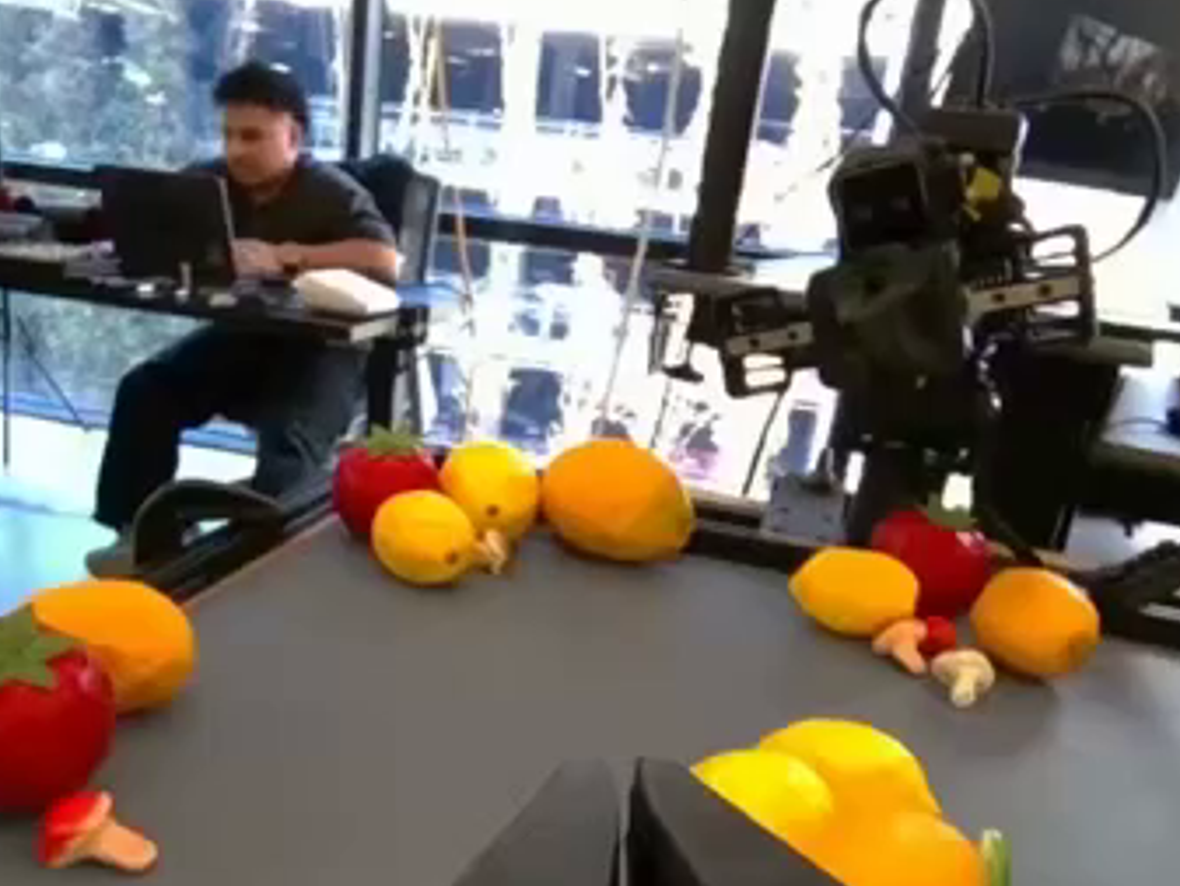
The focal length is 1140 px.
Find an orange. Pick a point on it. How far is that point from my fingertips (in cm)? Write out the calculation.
Where the fingertips would meet: pixel (623, 813), depth ~ 11.0 cm
Orange: pixel (1034, 618), depth ~ 60.9 cm
Ahead = object depth - fingertip depth = 60.9 - 11.0 = 49.9 cm
Right of the fingertips ~ 26.8 cm
Down from the fingertips ~ -1.8 cm
Distance = sqrt(ahead**2 + right**2 + down**2) = sqrt(49.9**2 + 26.8**2 + (-1.8)**2) = 56.7 cm
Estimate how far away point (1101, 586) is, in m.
0.707
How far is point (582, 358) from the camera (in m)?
3.383
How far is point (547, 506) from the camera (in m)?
0.724
